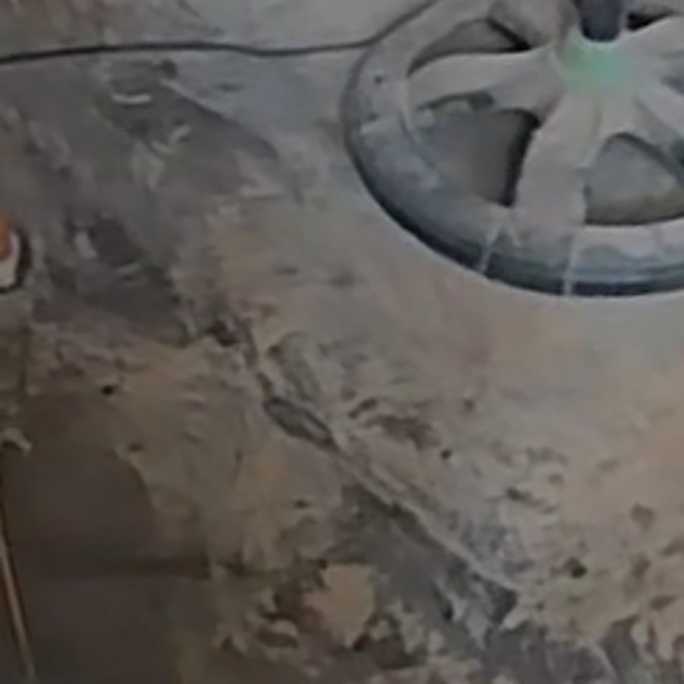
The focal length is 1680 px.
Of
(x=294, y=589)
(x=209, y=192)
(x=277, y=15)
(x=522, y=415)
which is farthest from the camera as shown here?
(x=277, y=15)

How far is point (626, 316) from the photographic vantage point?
1614 mm

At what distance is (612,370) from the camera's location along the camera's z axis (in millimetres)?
1563

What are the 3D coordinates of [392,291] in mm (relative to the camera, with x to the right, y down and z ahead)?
(48, -47, 1605)

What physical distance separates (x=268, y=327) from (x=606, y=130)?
405 millimetres

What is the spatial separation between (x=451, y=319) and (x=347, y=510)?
0.819 feet

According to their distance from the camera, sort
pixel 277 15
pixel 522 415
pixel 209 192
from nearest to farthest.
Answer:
pixel 522 415 → pixel 209 192 → pixel 277 15

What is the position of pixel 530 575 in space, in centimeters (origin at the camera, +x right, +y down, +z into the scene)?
(15.8, 19.5, 140.2)

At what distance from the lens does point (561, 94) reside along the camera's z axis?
1704 mm

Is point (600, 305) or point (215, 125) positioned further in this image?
point (215, 125)

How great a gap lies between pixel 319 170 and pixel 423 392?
0.313 m

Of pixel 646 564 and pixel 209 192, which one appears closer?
pixel 646 564

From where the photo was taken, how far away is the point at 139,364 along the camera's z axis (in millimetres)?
1515

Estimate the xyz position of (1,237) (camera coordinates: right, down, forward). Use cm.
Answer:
(-31.4, -9.6, 155.7)

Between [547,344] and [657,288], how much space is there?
0.135m

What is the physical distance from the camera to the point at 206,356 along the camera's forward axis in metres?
1.534

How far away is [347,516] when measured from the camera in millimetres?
1426

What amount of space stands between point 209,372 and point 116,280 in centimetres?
14.0

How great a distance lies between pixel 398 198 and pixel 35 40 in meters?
0.446

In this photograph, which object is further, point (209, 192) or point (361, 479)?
point (209, 192)

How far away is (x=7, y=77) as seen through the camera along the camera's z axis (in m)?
1.780

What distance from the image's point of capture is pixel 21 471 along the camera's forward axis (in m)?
1.431

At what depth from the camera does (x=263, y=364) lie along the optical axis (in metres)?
1.535
